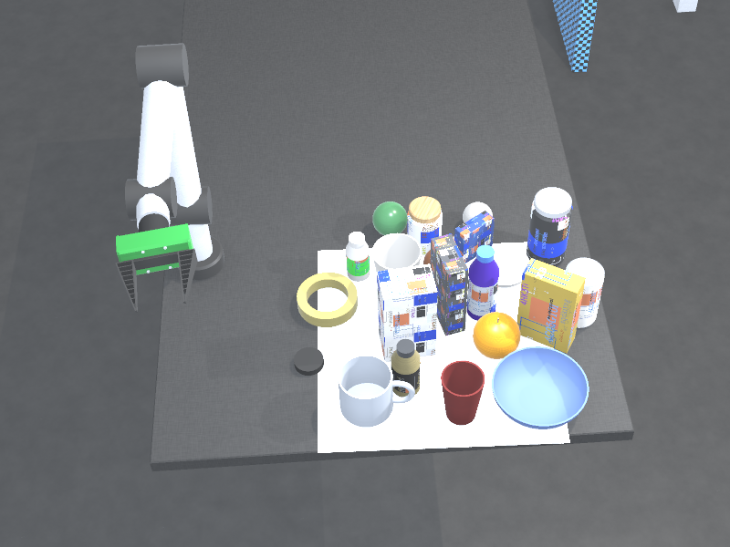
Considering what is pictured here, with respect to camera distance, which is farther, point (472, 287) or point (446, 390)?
point (472, 287)

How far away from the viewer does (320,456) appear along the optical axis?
6.163ft

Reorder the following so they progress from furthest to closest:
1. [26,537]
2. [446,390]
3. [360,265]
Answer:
[26,537], [360,265], [446,390]

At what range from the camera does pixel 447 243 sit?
192.9cm

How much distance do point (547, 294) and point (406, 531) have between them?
1.00 metres

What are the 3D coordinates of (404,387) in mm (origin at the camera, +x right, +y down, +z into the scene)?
(65, 188, 1866)

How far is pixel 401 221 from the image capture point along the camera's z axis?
2.13m

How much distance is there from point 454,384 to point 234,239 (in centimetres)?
55.4

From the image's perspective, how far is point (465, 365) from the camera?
1857 mm

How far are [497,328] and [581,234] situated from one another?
342 millimetres

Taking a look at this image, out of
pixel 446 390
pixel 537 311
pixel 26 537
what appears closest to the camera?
pixel 446 390

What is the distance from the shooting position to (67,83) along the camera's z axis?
12.437 ft

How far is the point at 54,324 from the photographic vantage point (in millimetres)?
3127

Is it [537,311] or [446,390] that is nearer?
[446,390]

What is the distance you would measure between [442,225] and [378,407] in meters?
0.47

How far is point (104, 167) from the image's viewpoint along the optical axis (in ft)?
11.56

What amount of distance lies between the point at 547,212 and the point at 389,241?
0.28 meters

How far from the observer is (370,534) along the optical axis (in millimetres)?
2686

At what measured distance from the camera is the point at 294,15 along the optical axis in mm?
2627

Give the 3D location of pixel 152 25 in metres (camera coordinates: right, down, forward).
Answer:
(-0.742, -0.866, 3.979)

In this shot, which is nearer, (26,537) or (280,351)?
(280,351)

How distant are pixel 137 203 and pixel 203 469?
45.45 inches

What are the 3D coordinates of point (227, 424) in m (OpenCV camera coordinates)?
(-0.230, 0.253, 1.907)
